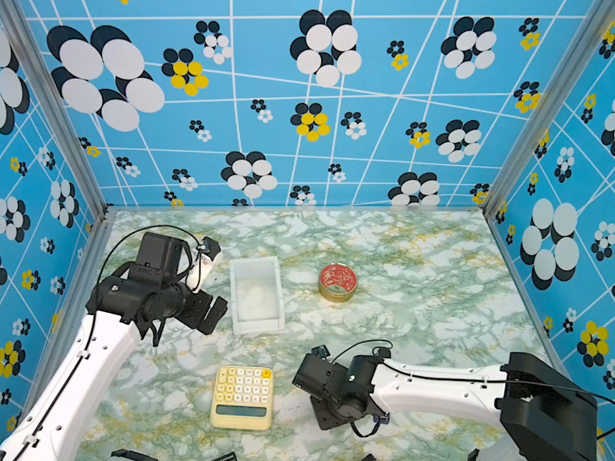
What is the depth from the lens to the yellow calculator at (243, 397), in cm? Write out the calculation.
Real span ~ 12.7 cm
Edges: (213, 395), (273, 399)
Apparent span = sqrt((273 - 213)**2 + (399 - 395)**2) = 60 px
Focal length ~ 410 px
Depth = focal length * real span / apparent span = 410 * 12.7 / 60 = 86.8 cm
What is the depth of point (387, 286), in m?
1.05
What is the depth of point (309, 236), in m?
1.16
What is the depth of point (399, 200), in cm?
125.2
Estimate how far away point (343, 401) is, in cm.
62.8
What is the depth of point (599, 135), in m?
0.85
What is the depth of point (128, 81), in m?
0.96
